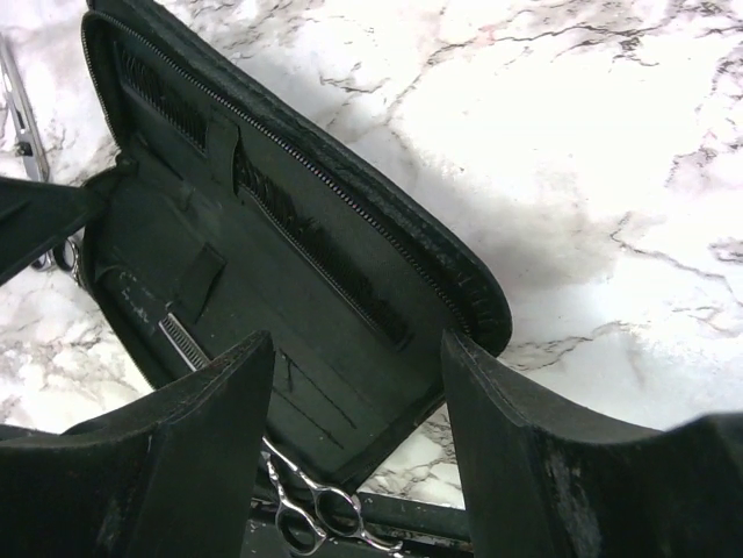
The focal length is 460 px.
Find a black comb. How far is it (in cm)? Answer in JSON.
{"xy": [308, 235], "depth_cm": 19.5}
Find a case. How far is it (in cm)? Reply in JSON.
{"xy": [236, 223], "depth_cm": 21.8}
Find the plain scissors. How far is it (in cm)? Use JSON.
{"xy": [323, 528], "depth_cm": 24.0}
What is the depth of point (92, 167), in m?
0.267
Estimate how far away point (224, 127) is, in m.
0.179
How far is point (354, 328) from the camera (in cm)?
20.6
